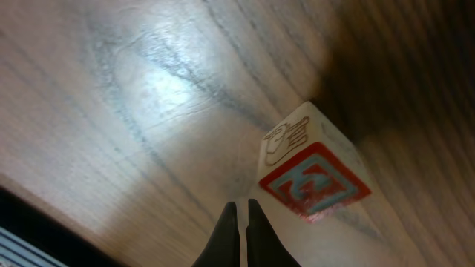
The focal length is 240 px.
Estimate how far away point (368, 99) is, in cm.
9.5
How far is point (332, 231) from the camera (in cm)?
13.9
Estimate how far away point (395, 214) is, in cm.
12.4
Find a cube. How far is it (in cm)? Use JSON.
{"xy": [312, 173], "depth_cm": 7.9}
